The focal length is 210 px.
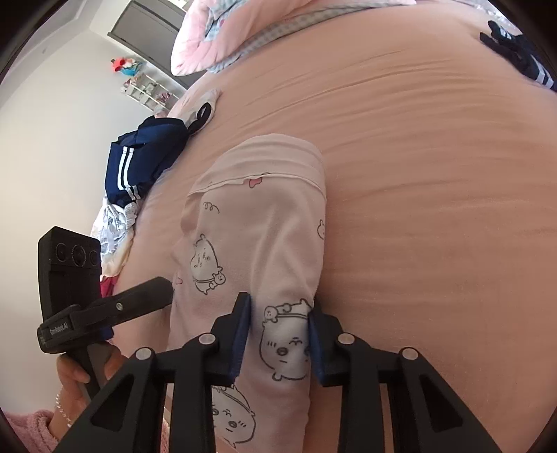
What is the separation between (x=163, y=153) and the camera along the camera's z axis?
36.2cm

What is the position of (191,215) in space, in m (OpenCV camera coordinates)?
(-0.060, -0.020, 0.140)

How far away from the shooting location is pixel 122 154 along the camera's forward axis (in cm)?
33.9

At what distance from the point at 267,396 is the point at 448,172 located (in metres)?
0.163

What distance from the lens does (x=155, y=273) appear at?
277mm

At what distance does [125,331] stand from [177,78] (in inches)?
111.06

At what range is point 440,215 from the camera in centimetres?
9.2

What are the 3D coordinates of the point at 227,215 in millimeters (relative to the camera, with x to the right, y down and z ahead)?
(-29, -16, 121)

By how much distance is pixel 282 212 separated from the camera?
4.26 inches

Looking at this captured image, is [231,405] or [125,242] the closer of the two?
[231,405]

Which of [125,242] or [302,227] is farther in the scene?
[125,242]

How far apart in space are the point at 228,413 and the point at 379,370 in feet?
0.284

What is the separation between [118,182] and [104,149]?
71.48 inches

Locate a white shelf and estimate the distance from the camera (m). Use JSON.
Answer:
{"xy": [142, 94], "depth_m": 1.553}

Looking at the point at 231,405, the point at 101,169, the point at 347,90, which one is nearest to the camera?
the point at 231,405

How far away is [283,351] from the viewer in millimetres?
90

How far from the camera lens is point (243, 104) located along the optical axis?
308mm

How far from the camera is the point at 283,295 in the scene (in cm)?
9.8
